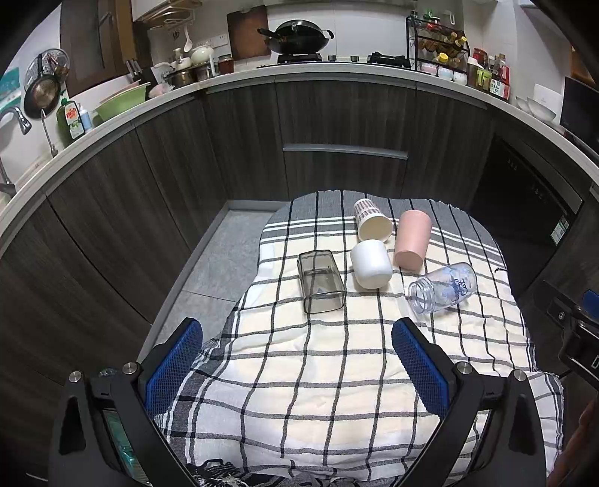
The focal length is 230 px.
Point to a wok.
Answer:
[297,36]

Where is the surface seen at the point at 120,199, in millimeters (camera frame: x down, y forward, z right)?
(-180, 576, -580)

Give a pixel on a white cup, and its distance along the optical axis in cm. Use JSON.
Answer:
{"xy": [371, 264], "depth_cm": 36.0}

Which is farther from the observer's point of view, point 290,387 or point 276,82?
point 276,82

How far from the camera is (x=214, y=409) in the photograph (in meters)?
0.23

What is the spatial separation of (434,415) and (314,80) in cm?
108.2

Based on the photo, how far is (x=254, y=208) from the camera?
1.34 meters

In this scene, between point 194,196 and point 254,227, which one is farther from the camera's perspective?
point 254,227

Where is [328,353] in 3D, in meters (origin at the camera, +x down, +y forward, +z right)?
(0.147, 0.319, 0.046)

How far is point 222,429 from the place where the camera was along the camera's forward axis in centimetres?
21.0

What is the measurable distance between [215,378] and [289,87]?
40.10 inches

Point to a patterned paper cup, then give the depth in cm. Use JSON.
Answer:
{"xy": [371, 220], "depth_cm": 42.6}

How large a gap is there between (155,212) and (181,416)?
0.78 metres

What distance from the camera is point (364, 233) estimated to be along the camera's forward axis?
17.59 inches

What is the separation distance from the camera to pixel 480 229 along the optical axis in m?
0.47

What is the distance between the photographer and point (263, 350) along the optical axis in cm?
32.9

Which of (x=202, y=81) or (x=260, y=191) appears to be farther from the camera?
(x=260, y=191)

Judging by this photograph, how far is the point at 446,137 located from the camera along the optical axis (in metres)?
0.77

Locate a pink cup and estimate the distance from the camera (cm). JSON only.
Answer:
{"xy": [411, 239], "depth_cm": 38.5}

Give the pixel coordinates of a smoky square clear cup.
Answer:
(321, 281)

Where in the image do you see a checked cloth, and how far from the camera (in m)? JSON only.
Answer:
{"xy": [337, 359], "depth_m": 0.311}

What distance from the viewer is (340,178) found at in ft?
3.54

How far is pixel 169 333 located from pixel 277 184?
2.992 ft
